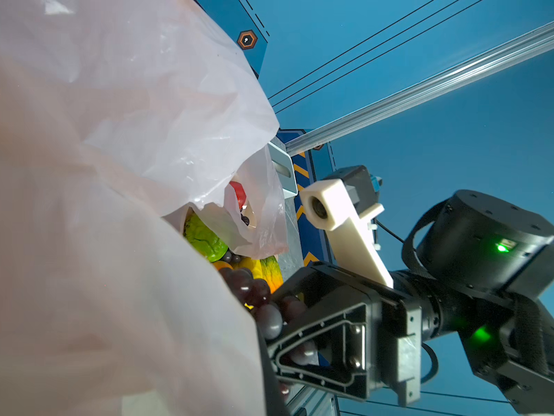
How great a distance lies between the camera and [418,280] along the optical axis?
0.22m

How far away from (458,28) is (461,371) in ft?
2.55

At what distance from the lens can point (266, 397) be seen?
67 mm

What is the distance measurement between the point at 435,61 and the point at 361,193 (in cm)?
72.4

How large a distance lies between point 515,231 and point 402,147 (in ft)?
2.24

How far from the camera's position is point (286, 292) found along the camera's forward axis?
190mm

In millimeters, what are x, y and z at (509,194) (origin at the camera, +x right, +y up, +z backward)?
(570, 33, -659)

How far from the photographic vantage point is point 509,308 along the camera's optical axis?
0.658 feet

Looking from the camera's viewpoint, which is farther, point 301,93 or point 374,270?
point 301,93

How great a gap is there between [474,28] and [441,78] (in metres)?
0.13

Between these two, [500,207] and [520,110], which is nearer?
[500,207]

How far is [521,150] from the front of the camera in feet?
2.17

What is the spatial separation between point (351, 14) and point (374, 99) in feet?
1.07

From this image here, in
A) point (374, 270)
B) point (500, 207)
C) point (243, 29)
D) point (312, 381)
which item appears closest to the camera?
point (312, 381)

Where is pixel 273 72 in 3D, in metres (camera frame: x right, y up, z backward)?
(-0.014, 0.337, -0.615)

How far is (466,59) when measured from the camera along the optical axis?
0.71 metres

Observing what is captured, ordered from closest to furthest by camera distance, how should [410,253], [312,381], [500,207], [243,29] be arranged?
[312,381], [500,207], [410,253], [243,29]

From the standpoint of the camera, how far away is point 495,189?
67.1 cm

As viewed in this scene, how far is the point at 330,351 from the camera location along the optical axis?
6.82 inches

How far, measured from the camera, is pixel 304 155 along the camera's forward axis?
3.073ft

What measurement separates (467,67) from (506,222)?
0.74 metres

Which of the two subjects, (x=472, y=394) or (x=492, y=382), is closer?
(x=492, y=382)

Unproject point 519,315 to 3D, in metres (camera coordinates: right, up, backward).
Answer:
(0.175, -0.073, -0.196)
